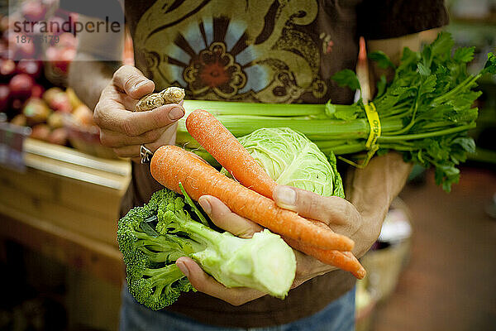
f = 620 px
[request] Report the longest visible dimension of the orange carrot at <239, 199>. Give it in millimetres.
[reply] That's around 214 millimetres.
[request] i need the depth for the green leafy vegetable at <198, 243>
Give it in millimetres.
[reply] Depth: 601 millimetres.
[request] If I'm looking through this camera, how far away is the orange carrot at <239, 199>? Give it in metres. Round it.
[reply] That's 0.61 metres.
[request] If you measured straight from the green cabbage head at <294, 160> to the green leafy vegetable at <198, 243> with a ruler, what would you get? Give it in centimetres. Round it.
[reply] The distance is about 14 centimetres.
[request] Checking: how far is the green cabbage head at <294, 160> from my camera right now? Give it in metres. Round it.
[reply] 0.67 metres.
